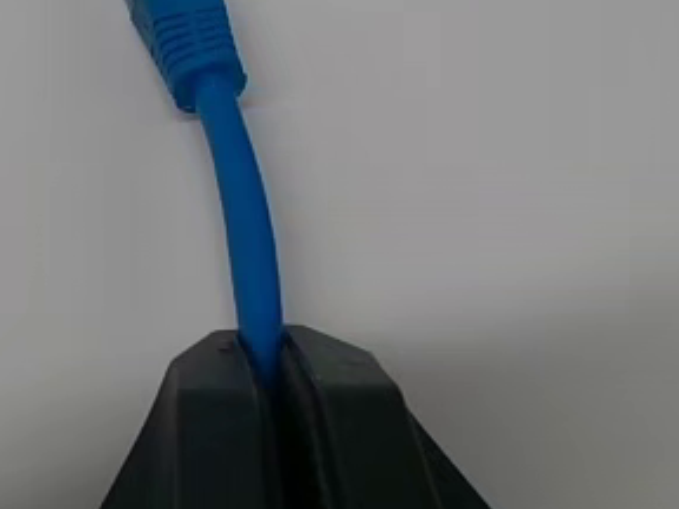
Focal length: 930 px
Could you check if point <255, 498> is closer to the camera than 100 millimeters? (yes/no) yes
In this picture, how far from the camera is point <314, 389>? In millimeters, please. About 79 millimeters from the camera.
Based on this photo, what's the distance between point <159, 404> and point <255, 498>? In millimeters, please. My estimate is 15 millimeters.
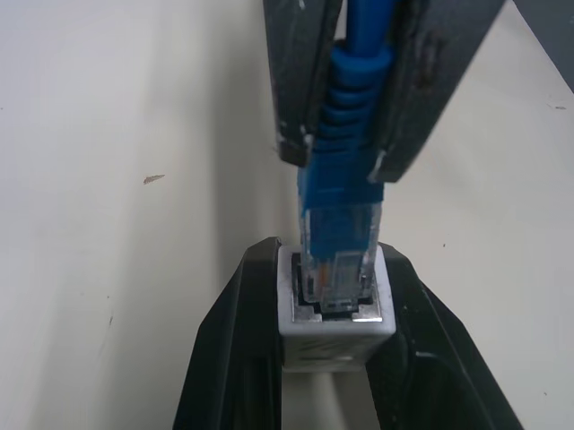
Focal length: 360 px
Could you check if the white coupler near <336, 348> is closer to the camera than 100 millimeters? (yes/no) yes
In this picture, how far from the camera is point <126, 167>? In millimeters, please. About 125 millimeters from the camera.
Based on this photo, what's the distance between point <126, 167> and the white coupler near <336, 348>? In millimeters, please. My estimate is 98 millimeters.
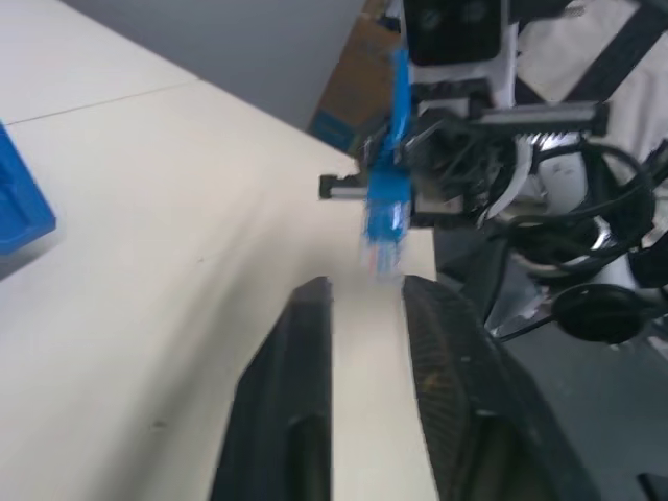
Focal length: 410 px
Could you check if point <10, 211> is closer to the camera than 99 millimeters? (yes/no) no
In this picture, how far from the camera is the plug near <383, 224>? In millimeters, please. About 114 millimeters from the camera.
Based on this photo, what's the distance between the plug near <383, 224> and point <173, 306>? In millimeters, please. My estimate is 181 millimeters.
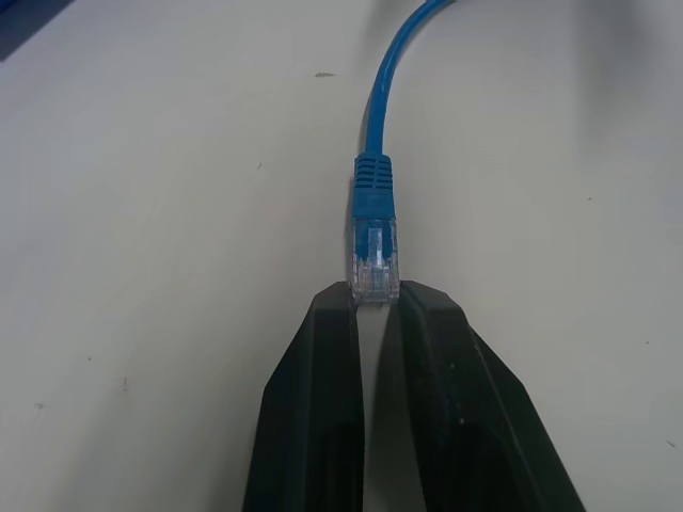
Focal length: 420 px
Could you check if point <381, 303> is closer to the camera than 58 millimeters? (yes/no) no
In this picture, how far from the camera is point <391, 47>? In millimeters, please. About 140 millimeters from the camera.
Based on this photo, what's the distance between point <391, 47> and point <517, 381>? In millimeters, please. My estimate is 117 millimeters.
